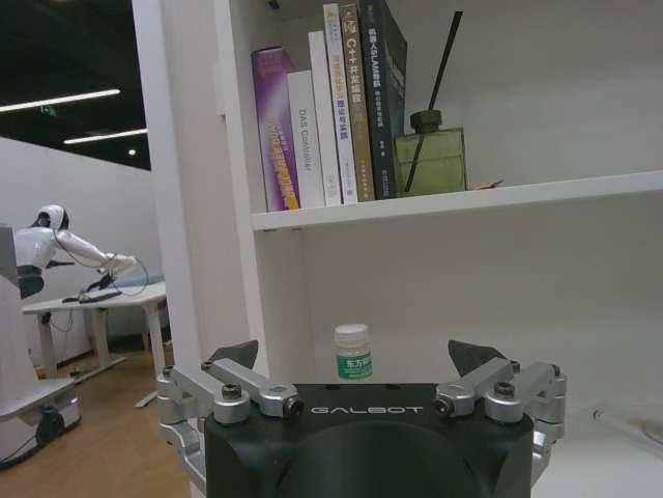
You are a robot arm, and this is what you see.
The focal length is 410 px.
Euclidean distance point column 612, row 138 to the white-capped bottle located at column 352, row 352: 0.51 m
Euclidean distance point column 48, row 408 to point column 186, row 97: 2.43 m
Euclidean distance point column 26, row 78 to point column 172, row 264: 6.84 m
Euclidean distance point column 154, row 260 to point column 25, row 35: 2.83 m
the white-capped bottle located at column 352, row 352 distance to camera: 0.47 m
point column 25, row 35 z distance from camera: 4.50 m
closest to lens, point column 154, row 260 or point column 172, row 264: point column 172, row 264
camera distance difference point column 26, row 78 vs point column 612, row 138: 5.07 m
